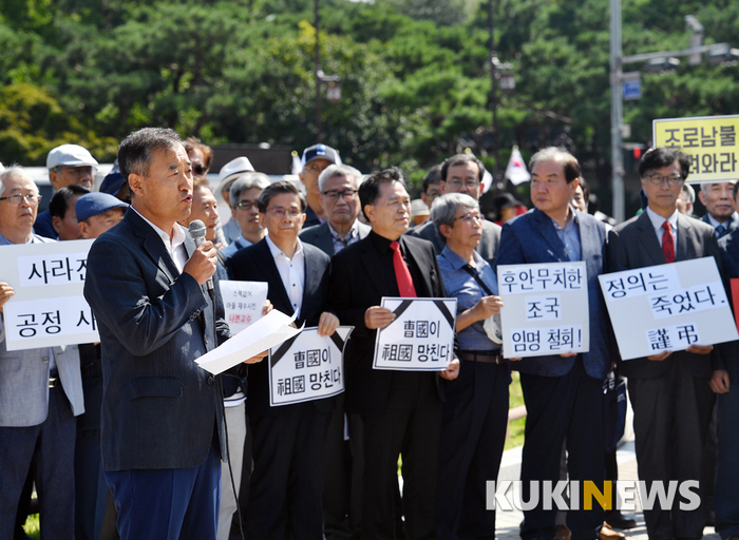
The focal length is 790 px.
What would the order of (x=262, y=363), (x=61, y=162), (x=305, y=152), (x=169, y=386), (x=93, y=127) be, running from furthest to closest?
1. (x=93, y=127)
2. (x=305, y=152)
3. (x=61, y=162)
4. (x=262, y=363)
5. (x=169, y=386)

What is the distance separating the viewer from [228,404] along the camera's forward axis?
4207 mm

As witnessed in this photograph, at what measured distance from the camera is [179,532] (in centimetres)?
290

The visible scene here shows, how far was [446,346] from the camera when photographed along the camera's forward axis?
4371mm

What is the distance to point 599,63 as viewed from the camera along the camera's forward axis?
31.8m

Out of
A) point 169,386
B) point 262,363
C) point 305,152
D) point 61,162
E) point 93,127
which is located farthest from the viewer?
point 93,127

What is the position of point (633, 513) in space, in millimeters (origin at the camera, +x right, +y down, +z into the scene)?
(1807, 1663, 5414)

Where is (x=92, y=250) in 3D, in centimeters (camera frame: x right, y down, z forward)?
(-97, -7, 278)

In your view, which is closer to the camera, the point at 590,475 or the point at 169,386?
the point at 169,386

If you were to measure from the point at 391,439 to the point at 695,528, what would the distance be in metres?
1.88

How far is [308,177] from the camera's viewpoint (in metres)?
6.10

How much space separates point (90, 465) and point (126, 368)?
192 cm

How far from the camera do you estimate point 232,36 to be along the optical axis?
30.3m

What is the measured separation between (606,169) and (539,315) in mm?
33322

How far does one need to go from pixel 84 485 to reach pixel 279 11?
38311 millimetres

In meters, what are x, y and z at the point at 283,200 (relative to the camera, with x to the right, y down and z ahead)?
(-0.48, -0.38, 4.38)

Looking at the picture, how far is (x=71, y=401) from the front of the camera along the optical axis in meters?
4.16

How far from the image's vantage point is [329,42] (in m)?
29.5

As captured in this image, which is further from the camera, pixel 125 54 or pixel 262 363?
pixel 125 54

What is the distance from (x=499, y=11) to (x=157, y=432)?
3685cm

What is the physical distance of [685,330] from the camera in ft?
15.1

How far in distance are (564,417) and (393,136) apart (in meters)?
26.2

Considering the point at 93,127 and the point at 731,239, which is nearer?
the point at 731,239
